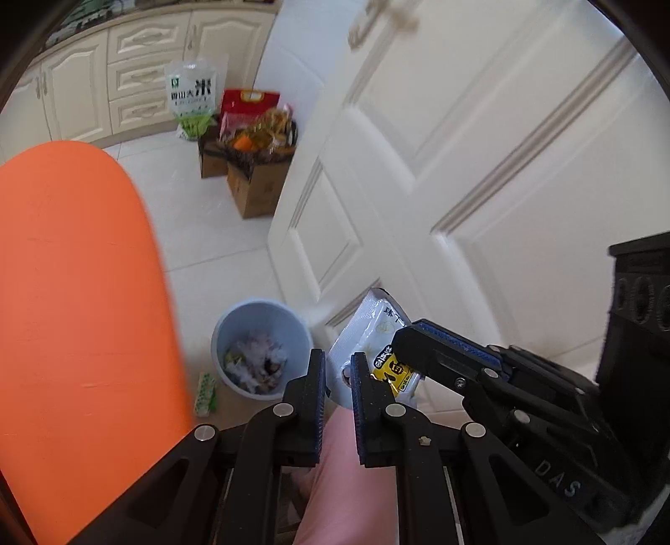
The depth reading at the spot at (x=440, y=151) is forty-four centimetres.
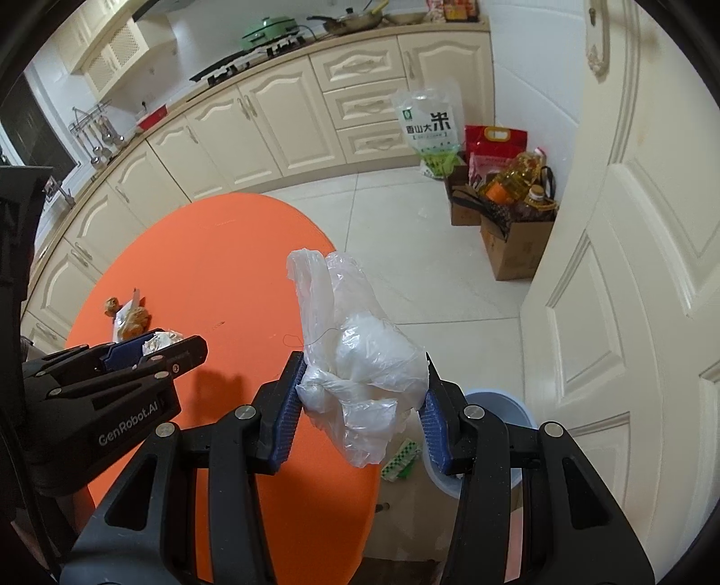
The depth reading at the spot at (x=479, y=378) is seventy-nine centimetres.
